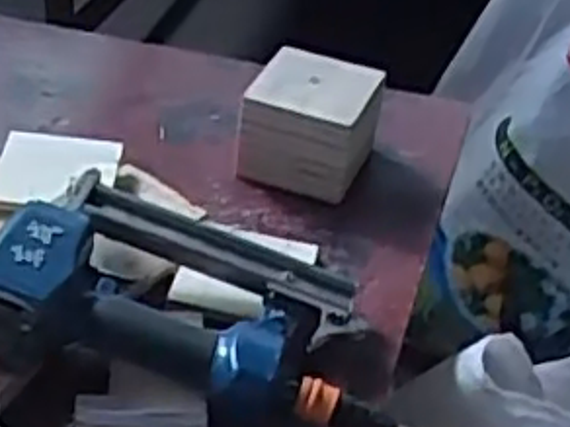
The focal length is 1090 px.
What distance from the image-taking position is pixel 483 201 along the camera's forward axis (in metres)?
1.381

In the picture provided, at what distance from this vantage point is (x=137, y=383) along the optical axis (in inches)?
25.49

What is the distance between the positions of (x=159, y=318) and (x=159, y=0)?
83.13 inches

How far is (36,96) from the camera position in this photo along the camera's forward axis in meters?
0.933

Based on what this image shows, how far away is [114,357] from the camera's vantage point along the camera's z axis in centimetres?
64.8

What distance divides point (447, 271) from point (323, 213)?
1.983 feet

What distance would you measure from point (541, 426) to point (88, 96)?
0.472m

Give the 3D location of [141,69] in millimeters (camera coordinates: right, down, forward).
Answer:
(-126, -125, 951)

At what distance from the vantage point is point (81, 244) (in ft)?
2.193

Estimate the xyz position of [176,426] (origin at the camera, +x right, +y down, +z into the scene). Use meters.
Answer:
(-0.066, 0.129, 0.648)

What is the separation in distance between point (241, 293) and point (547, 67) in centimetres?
73.2

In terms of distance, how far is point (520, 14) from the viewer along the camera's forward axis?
136.0 centimetres

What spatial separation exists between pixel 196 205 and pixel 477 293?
68.8cm

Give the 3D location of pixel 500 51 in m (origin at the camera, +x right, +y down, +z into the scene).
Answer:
(0.267, -0.200, 1.416)

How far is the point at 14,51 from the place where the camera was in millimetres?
975

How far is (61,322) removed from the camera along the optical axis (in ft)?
2.048

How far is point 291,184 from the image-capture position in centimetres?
86.0
